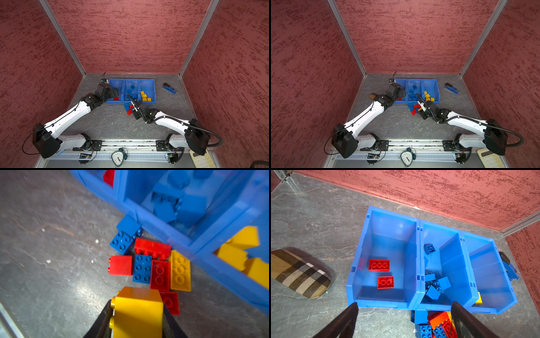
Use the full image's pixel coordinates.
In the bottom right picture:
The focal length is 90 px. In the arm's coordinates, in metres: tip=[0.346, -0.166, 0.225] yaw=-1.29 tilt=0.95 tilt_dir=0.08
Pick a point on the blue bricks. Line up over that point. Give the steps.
Blue bricks: at (438, 285)
Going straight down, the gripper lands at: (386, 304)
Error right in the picture ≈ 0.165 m
Error up in the picture ≈ 0.051 m
Picture right, in the arm's axes = (cos(yaw), sin(yaw)) = (cos(-1.29), sin(-1.29)) = (0.277, -0.961)
Picture up, in the arm's axes = (-sin(yaw), cos(yaw)) = (0.961, 0.277)
Move = error right * picture right + error up * picture up = 0.165 * (0.277, -0.961) + 0.051 * (0.961, 0.277) = (0.095, -0.144) m
Goal = tip + move = (0.346, -0.166) + (0.095, -0.144) = (0.441, -0.310) m
Length of the move = sqrt(0.095^2 + (-0.144)^2) = 0.173 m
Lined up already (within 0.02 m)? 0.173 >= 0.02, so no
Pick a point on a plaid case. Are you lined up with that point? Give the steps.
Plaid case: at (298, 271)
Going straight down, the gripper lands at: (386, 304)
Error right in the picture ≈ -0.213 m
Error up in the picture ≈ 0.065 m
Picture right, in the arm's axes = (cos(yaw), sin(yaw)) = (cos(-1.29), sin(-1.29)) = (0.277, -0.961)
Picture up, in the arm's axes = (-sin(yaw), cos(yaw)) = (0.961, 0.277)
Move = error right * picture right + error up * picture up = -0.213 * (0.277, -0.961) + 0.065 * (0.961, 0.277) = (0.003, 0.223) m
Goal = tip + move = (0.346, -0.166) + (0.003, 0.223) = (0.349, 0.057) m
Length of the move = sqrt(0.003^2 + 0.223^2) = 0.223 m
Lined up (within 0.02 m)? 0.223 >= 0.02, so no
